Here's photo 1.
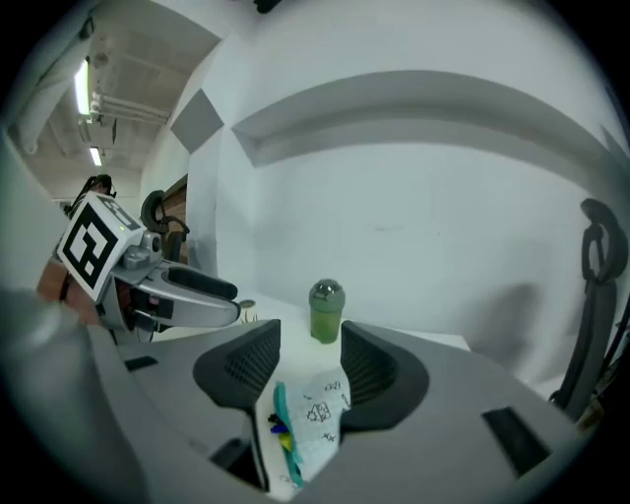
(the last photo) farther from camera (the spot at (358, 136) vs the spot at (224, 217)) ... The spot at (224, 217).
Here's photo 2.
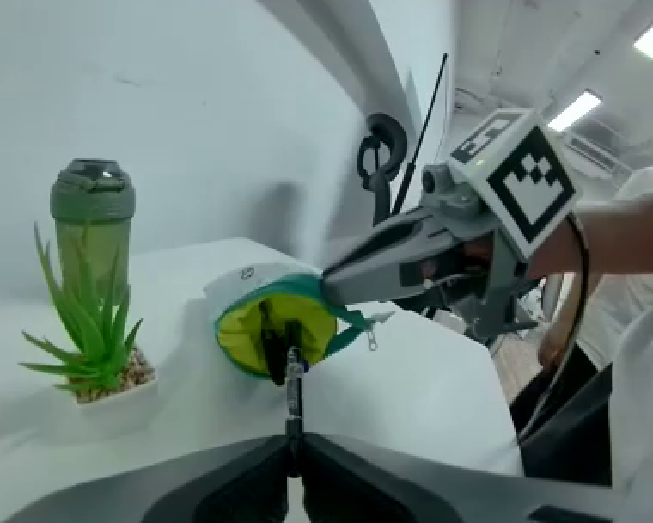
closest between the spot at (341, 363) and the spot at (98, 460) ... The spot at (98, 460).
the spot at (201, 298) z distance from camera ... 30.8 centimeters.
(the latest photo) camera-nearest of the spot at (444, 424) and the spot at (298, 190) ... The spot at (444, 424).
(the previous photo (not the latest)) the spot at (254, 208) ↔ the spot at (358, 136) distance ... 54.3 centimeters.
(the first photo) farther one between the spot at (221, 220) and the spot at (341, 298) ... The spot at (221, 220).
